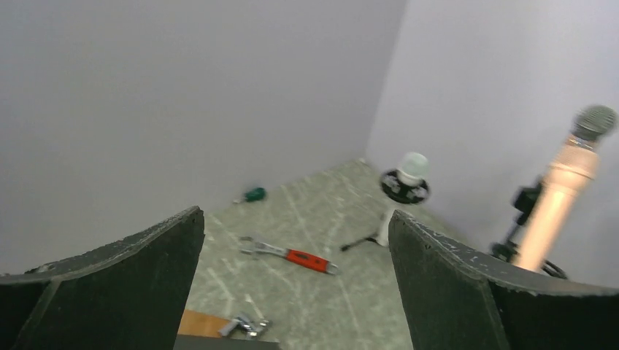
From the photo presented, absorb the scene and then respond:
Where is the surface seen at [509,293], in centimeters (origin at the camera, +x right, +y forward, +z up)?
(4.0, 6.2, -2.3)

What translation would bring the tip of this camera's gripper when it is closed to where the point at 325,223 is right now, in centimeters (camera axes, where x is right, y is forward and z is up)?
(5.4, 72.6, -11.2)

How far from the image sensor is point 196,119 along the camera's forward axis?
0.687 m

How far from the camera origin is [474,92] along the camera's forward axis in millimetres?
805

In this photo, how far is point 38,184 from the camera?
22.30 inches

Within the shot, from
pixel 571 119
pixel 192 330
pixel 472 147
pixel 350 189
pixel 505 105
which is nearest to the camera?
pixel 192 330

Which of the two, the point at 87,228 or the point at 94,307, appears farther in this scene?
the point at 87,228

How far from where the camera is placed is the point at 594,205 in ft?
2.216

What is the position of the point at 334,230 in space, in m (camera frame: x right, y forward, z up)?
(0.071, 0.857, -0.146)

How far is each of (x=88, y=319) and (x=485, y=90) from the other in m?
0.902

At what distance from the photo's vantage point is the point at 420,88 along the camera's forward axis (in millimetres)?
921

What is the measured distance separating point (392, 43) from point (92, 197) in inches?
34.35

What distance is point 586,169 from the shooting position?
40.6 cm

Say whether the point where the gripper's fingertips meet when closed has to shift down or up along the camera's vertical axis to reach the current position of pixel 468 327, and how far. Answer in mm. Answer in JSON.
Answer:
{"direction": "down", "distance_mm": 20}

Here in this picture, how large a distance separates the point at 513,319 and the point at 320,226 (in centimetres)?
81.0

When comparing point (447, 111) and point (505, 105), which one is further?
point (447, 111)

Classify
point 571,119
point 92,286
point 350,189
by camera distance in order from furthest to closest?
1. point 350,189
2. point 571,119
3. point 92,286

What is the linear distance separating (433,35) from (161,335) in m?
0.943

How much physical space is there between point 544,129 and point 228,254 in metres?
0.787

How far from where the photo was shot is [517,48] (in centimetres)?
70.6

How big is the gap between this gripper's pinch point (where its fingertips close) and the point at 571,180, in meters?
0.438

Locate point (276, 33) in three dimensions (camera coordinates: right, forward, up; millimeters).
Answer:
(-71, 689, 314)

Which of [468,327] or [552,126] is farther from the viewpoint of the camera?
[552,126]

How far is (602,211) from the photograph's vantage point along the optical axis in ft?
2.190

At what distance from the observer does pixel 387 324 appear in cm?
66.5

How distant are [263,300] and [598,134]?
659mm

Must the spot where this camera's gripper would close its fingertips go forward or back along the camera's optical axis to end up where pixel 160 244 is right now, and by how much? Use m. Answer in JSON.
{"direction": "back", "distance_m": 0.046}
